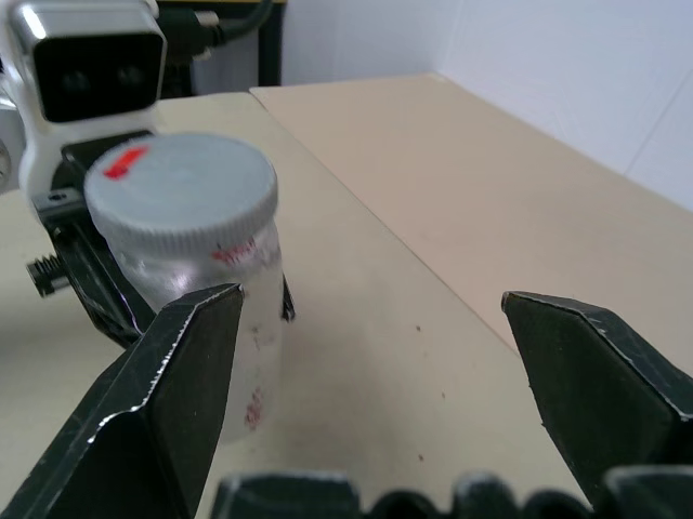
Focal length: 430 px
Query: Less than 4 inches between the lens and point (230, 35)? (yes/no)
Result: No
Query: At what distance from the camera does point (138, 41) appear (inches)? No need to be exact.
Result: 5 inches
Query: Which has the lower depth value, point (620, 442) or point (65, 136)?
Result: Point (620, 442)
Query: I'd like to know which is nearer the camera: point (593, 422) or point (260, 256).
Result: Point (593, 422)
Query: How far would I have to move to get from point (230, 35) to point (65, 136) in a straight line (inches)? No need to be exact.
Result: 3 inches
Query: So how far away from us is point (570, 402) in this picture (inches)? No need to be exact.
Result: 3 inches
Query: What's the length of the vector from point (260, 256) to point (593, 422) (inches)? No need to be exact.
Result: 3 inches
